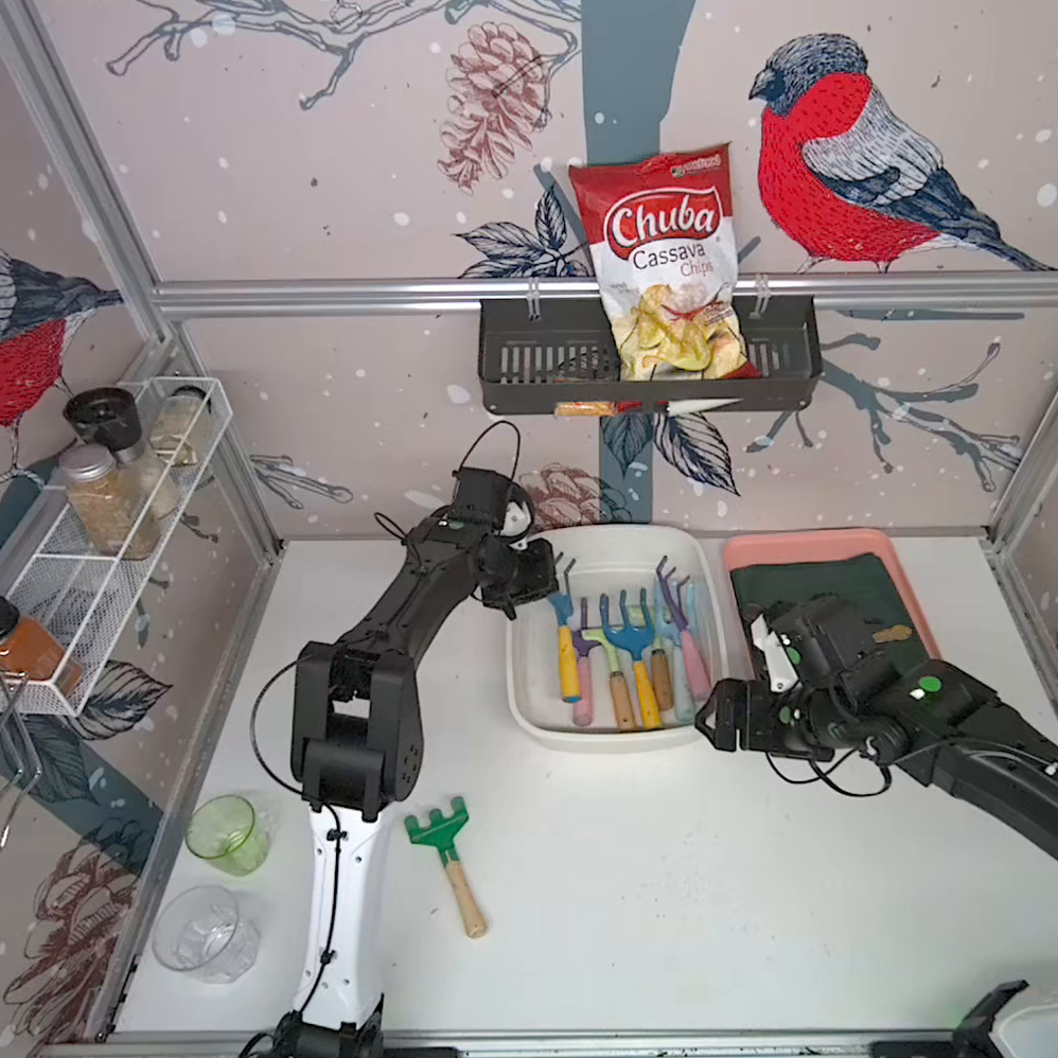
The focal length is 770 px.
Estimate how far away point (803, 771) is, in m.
0.970
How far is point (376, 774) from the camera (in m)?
0.614
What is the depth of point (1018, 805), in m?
0.506
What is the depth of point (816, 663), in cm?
62.3
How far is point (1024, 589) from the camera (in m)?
1.222
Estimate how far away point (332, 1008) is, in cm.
64.5
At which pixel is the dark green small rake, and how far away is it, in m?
(441, 830), 0.921 m
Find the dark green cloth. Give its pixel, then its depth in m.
(830, 592), 1.150 m
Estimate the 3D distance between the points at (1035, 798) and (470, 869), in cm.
61.3
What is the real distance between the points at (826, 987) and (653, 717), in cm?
35.8
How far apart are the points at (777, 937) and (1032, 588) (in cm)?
72.6
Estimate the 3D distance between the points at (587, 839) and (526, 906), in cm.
10.4
